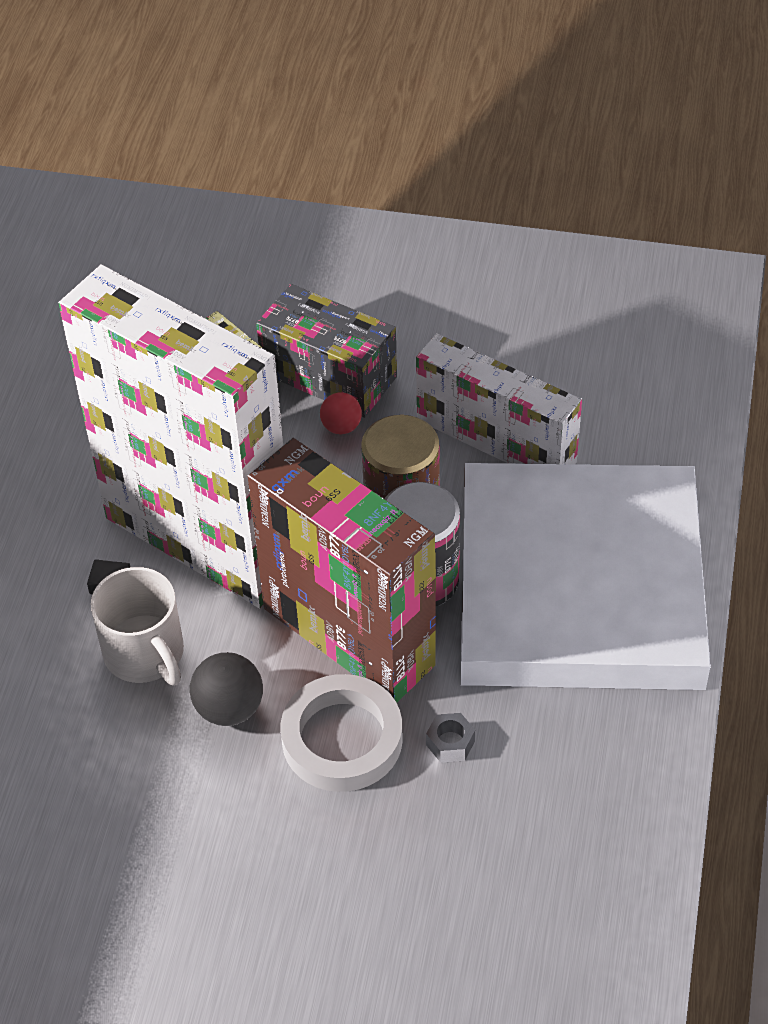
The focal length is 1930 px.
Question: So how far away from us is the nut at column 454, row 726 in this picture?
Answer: about 5.8 feet

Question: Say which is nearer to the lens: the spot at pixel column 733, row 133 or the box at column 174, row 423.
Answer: the box at column 174, row 423

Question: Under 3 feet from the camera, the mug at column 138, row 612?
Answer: no

